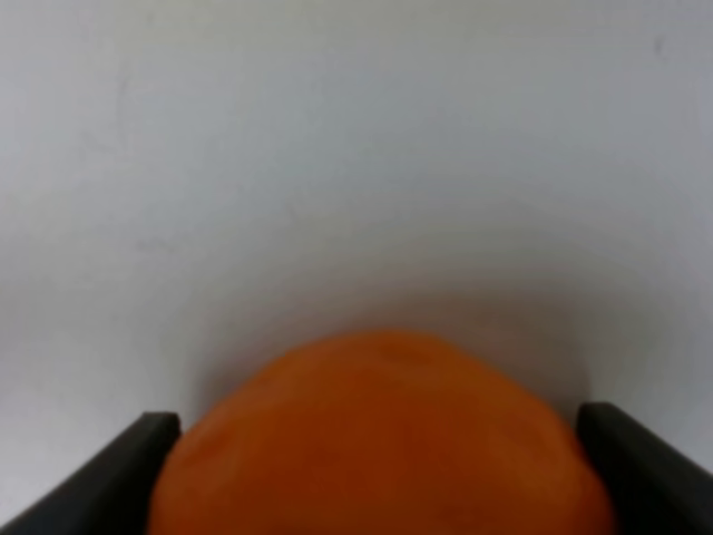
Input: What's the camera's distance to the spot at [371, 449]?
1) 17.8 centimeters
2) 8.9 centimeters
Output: 2) 8.9 centimeters
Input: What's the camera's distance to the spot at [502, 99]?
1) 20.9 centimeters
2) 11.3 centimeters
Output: 2) 11.3 centimeters
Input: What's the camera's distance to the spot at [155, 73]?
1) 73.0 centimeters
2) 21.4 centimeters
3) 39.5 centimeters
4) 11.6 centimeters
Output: 4) 11.6 centimeters
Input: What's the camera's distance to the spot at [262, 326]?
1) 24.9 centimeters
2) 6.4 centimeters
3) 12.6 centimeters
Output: 3) 12.6 centimeters
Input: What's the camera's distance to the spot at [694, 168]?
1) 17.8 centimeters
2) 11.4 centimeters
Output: 2) 11.4 centimeters
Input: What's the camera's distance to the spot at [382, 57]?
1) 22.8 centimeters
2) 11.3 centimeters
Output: 2) 11.3 centimeters
